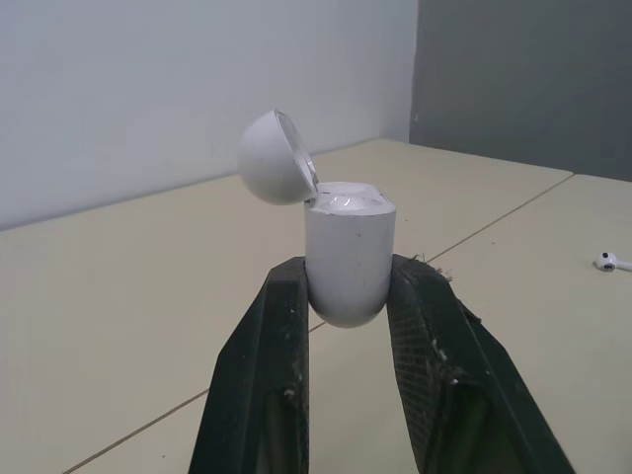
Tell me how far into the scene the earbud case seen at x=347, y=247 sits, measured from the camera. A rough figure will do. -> 8 cm
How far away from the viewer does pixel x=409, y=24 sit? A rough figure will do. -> 84 cm
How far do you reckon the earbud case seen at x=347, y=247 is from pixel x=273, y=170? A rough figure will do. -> 2 cm
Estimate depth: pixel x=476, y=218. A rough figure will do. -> 45 cm
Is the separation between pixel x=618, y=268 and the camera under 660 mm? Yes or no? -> yes
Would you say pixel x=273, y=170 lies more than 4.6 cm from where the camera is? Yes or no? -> yes
